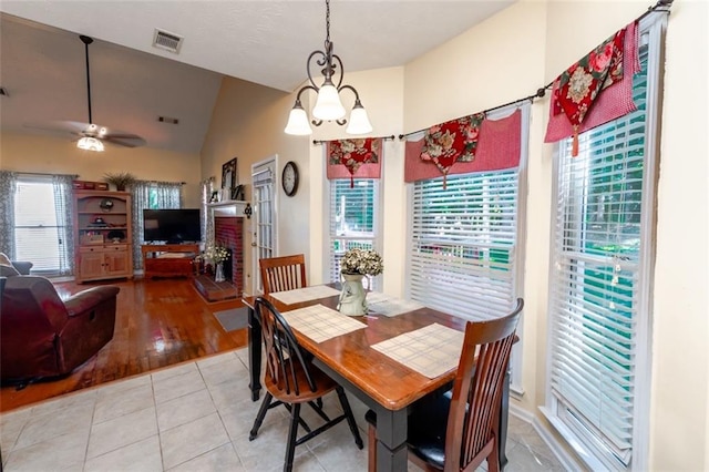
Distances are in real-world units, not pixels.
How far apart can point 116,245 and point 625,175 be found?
304 inches

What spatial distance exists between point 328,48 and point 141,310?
4.38 meters

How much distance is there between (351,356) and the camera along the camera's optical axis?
123cm

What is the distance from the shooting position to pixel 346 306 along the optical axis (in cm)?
172

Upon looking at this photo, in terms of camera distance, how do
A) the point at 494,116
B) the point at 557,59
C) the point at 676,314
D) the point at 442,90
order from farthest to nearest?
1. the point at 442,90
2. the point at 494,116
3. the point at 557,59
4. the point at 676,314

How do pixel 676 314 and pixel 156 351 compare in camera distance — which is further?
pixel 156 351

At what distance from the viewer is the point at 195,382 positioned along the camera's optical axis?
229 centimetres

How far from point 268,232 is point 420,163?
7.79ft

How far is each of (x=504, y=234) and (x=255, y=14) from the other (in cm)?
224

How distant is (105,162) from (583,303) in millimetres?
8131

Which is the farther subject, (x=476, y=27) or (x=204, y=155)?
(x=204, y=155)

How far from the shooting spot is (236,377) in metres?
2.38

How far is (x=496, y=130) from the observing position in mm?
1926

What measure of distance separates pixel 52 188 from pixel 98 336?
16.2 ft

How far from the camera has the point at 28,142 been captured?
17.9 ft

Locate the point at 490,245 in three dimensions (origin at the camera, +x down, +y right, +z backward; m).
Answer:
(0.07, 0.95, -2.04)

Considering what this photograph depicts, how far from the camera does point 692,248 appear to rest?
94cm

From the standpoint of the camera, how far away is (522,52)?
1.81 m

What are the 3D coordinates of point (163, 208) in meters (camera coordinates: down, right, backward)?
(-0.61, -4.30, -6.58)

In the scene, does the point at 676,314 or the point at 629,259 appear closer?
the point at 676,314

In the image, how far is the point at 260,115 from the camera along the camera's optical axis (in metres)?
4.11

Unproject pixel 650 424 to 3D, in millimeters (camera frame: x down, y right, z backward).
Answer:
(694, 1089, -1075)

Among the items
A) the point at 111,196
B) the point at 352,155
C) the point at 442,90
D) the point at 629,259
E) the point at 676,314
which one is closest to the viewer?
the point at 676,314
